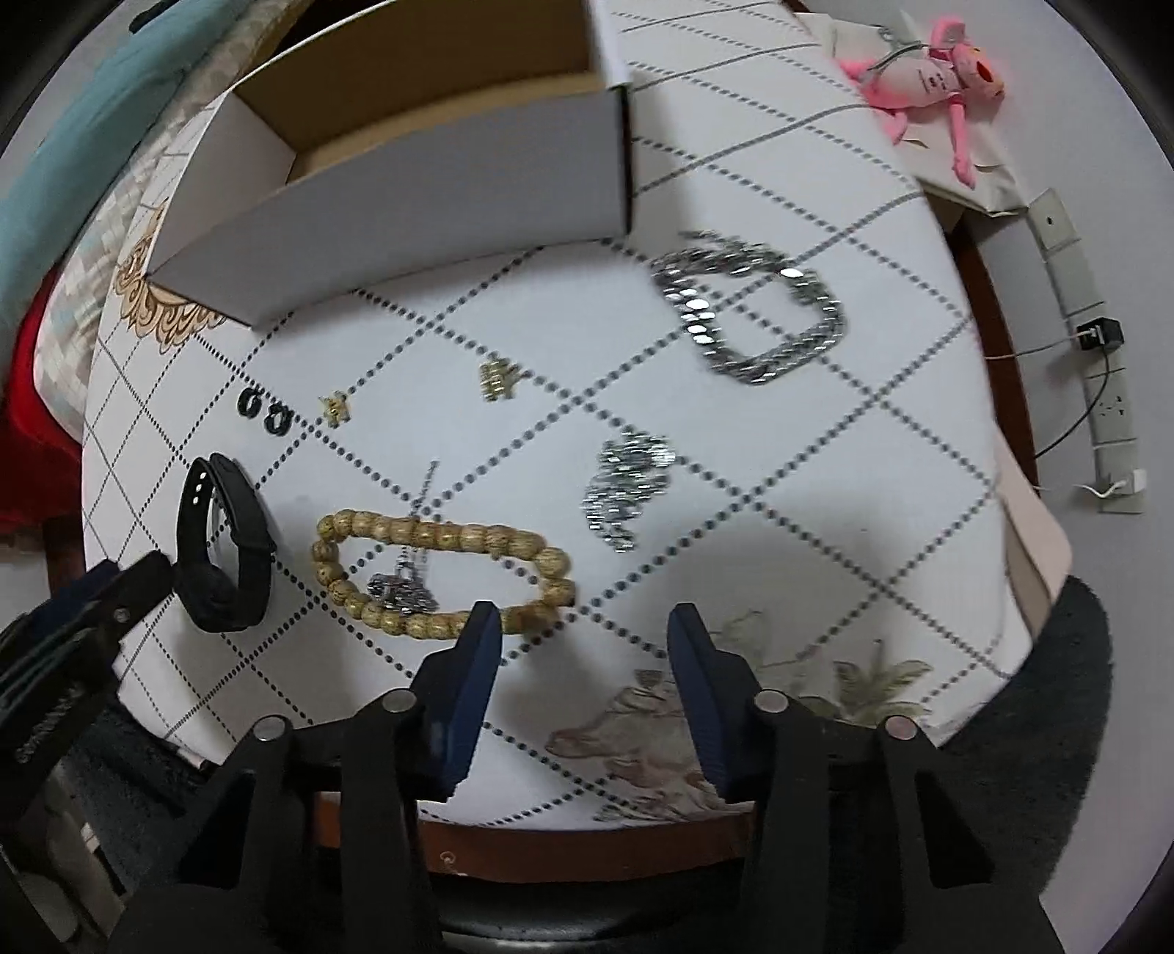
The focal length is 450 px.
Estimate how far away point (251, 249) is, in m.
0.114
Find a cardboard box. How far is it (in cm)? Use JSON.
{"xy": [422, 133], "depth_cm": 8.5}
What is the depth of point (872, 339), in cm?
13.0
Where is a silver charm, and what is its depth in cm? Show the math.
Pixel: (633, 465)
Edge pixels: (600, 537), (651, 435)
Span in pixels = √((651 - 600)² + (537 - 435)²) = 114 px
Real span ≈ 3.5 cm
Depth = focal length × real span / span in pixels = 450 × 3.5 / 114 = 13.8 cm
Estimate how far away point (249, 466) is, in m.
0.155
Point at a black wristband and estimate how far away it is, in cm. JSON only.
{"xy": [218, 604], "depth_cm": 13.6}
